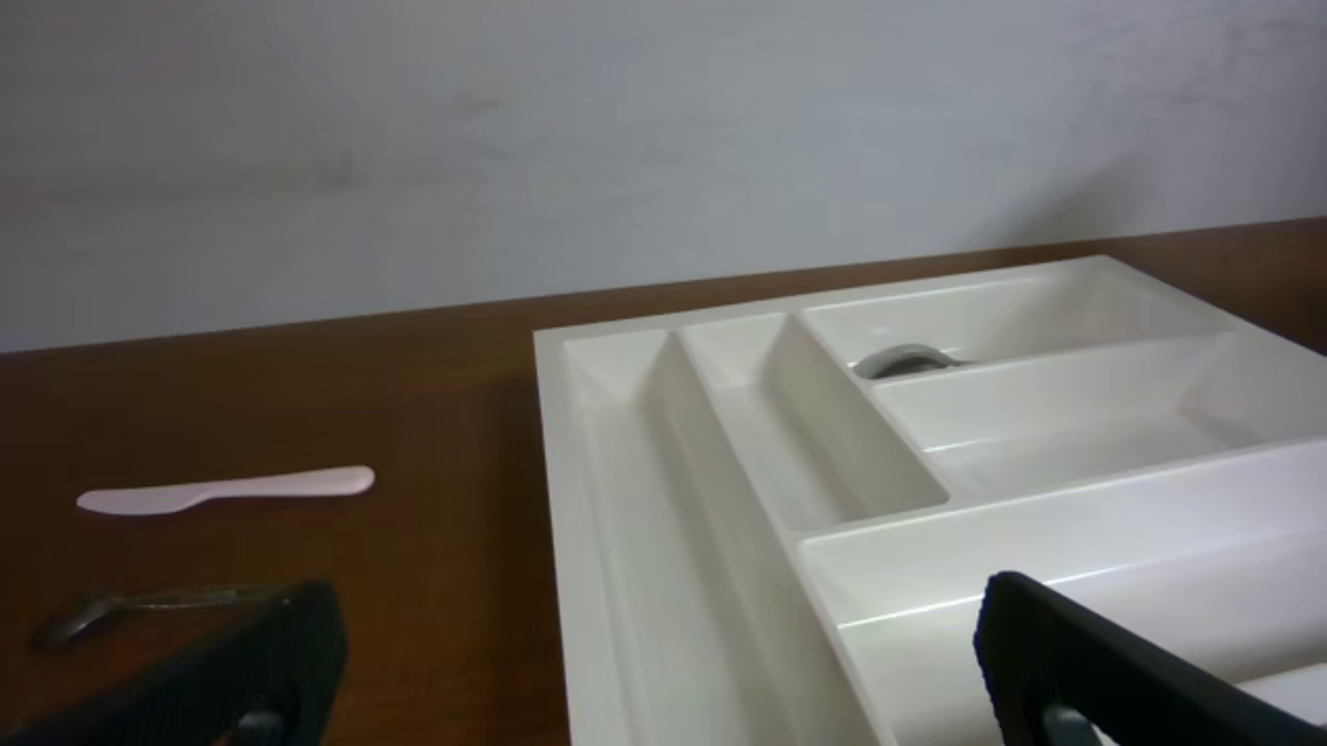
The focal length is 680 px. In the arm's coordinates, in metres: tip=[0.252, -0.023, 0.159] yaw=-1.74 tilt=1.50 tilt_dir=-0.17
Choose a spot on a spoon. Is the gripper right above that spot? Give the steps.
Spoon: at (90, 610)
Going straight down, the gripper lands: below the picture
Error right in the picture ≈ -0.278 m
Error up in the picture ≈ 0.150 m
Picture right, in the arm's axes = (cos(yaw), sin(yaw)) = (cos(-1.74), sin(-1.74)) = (-0.168, -0.986)
Picture up, in the arm's axes = (-sin(yaw), cos(yaw)) = (0.986, -0.168)
Move = error right · picture right + error up · picture up = -0.278 · (-0.168, -0.986) + 0.150 · (0.986, -0.168) = (0.195, 0.249) m
New position = tip + move = (0.252, -0.023) + (0.195, 0.249) = (0.447, 0.226) m
Length of the move = √(0.195² + 0.249²) = 0.316 m
Lined up (within 0.02 m)? 0.316 ≥ 0.02, so no
